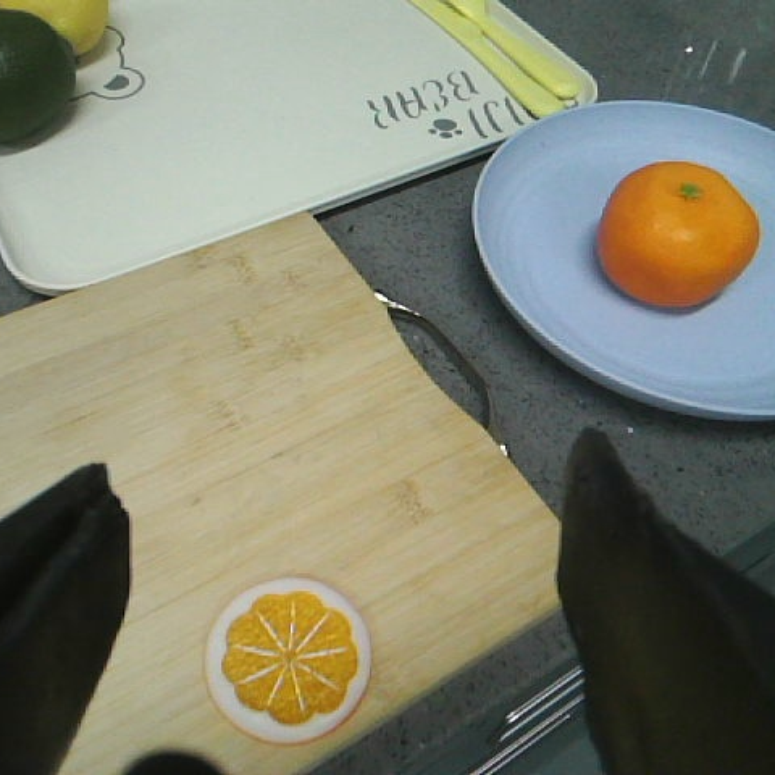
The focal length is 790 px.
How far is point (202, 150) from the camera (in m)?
0.474
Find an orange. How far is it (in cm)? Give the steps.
Pixel: (678, 233)
Endpoints: (619, 288), (728, 180)
Apparent size = √((728 − 619)² + (288 − 180)²) = 153 px
Actual size ≈ 7.1 cm
Depth = focal length × actual size / apparent size = 790 × 7.1 / 153 = 36.7 cm
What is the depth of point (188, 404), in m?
0.350
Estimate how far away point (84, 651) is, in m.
0.096
